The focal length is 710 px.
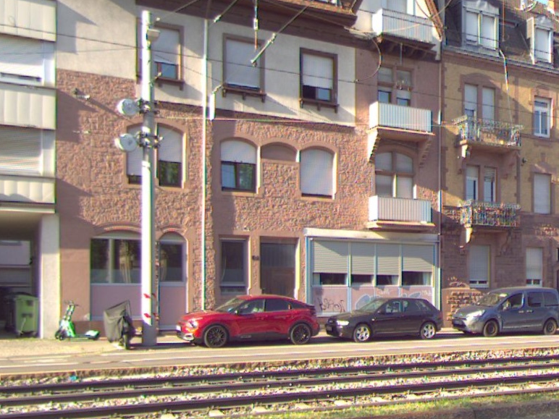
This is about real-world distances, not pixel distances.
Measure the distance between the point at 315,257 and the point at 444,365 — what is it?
14424 mm

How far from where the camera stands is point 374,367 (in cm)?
1307

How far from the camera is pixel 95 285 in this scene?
2550 centimetres

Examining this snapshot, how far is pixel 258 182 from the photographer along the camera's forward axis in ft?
90.1

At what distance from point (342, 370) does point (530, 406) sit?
18.0 ft

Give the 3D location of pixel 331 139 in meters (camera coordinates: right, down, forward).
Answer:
(2.14, -2.63, 28.62)

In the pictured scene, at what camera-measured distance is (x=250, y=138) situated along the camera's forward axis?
27.6m

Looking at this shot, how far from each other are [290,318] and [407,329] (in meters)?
4.82

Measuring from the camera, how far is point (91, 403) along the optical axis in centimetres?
991

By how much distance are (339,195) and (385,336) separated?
7.87m

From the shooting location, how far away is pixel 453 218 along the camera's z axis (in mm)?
29888

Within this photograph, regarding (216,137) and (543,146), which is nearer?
(216,137)

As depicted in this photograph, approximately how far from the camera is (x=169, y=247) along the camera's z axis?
87.9 feet

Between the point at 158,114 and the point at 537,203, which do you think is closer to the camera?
the point at 158,114

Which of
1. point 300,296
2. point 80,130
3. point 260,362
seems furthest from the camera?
point 300,296

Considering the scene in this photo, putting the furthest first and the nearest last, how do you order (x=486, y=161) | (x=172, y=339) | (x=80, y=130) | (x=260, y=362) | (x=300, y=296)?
1. (x=486, y=161)
2. (x=300, y=296)
3. (x=80, y=130)
4. (x=172, y=339)
5. (x=260, y=362)

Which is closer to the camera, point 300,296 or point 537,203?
point 300,296

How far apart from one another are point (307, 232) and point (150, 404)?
18.0 metres

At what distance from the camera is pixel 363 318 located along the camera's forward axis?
23176 mm

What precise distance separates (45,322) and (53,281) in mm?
1281

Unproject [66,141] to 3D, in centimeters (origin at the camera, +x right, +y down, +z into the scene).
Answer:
(-669, -204, 2545)

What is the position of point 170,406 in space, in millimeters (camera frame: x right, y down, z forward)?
(-1475, 2625, 10140)

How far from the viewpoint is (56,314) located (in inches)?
975
